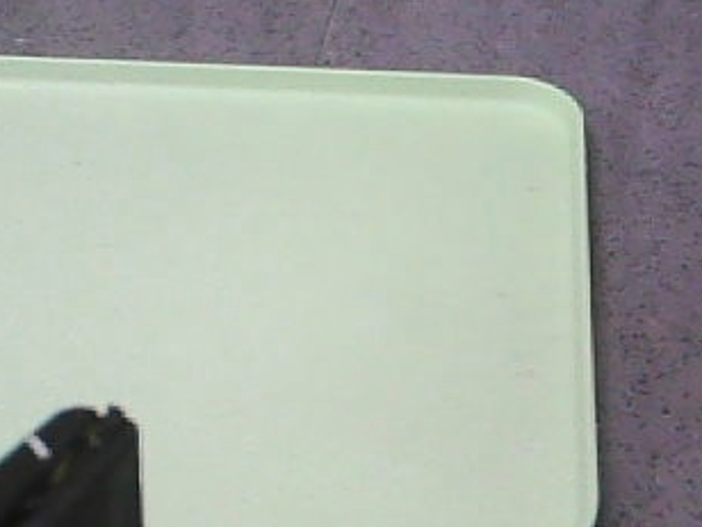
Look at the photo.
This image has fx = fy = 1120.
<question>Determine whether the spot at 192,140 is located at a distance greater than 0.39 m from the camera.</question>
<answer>Yes.</answer>
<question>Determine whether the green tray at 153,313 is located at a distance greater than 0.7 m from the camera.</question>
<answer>No.</answer>
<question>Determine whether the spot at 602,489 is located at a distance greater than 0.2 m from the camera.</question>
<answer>Yes.</answer>
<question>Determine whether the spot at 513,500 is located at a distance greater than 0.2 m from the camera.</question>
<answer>Yes.</answer>
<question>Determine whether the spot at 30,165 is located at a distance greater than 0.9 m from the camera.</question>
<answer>No.</answer>
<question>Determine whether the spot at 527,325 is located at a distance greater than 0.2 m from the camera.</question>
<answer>Yes.</answer>
